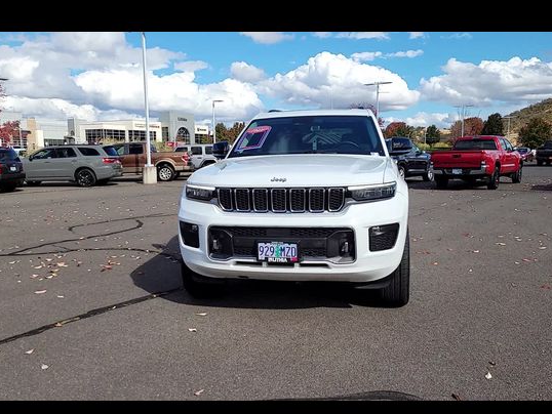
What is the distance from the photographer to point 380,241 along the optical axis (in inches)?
160

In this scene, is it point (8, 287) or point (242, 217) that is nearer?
point (242, 217)

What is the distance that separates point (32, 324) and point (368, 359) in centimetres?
286

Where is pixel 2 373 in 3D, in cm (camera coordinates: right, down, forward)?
(-182, 111, 340)

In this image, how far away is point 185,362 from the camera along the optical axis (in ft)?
11.6

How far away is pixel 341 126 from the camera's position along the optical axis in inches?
228

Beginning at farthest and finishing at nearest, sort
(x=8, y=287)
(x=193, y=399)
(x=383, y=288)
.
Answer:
(x=8, y=287), (x=383, y=288), (x=193, y=399)

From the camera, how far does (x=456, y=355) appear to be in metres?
3.55

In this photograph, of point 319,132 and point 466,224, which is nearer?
point 319,132

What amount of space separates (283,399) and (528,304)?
287 centimetres

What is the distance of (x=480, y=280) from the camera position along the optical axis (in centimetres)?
557

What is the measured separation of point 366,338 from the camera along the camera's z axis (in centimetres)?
389

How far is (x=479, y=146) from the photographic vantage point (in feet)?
56.9

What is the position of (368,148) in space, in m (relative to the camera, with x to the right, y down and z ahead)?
(1.01, -0.64, 5.47)

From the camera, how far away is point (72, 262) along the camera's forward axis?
22.2ft

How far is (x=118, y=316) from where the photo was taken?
4535 millimetres

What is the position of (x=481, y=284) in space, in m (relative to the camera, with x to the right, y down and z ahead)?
(2.24, 0.84, 5.40)

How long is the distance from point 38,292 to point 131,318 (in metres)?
1.50

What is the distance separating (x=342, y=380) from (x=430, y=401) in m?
0.57

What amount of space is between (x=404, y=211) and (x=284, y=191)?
1060mm

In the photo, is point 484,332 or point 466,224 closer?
point 484,332

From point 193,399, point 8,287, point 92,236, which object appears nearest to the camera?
point 193,399

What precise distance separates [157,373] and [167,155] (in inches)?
894
